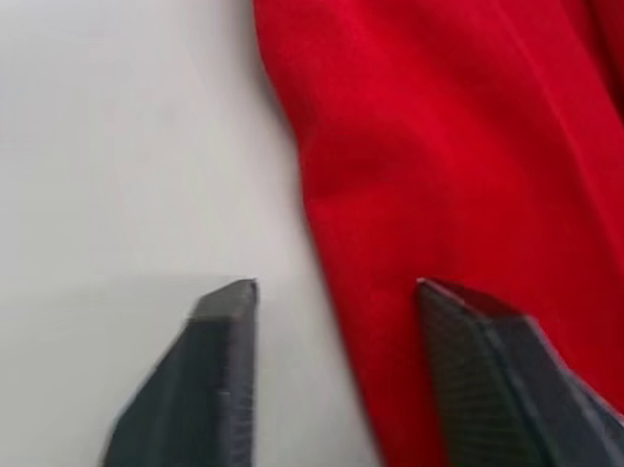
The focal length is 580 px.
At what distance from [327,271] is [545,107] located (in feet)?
0.178

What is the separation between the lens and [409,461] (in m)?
0.093

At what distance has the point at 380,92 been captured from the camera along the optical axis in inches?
4.40

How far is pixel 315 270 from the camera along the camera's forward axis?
111mm

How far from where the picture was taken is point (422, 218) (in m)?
0.105

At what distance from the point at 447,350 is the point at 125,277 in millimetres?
58

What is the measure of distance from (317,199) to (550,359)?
0.173 ft

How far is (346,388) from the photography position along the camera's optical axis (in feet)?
0.337

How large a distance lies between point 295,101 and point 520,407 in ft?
0.237

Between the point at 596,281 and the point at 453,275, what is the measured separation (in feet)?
0.087

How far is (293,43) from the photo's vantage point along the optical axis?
0.375 ft

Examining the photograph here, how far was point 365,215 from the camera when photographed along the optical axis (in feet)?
0.344

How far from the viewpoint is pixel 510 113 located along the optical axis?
0.381 ft

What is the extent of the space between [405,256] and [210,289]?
0.118ft

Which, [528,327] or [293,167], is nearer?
[528,327]

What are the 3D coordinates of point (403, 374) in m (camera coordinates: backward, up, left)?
(-0.097, -0.024, -0.015)

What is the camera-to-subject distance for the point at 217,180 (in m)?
0.116

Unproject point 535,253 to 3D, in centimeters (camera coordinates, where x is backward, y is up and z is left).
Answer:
(-10.9, -0.4, -4.1)

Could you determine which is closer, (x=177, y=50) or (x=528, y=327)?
(x=528, y=327)

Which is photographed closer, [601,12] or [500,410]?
[500,410]

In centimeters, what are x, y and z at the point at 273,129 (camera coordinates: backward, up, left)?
(-12.3, 2.2, 0.8)
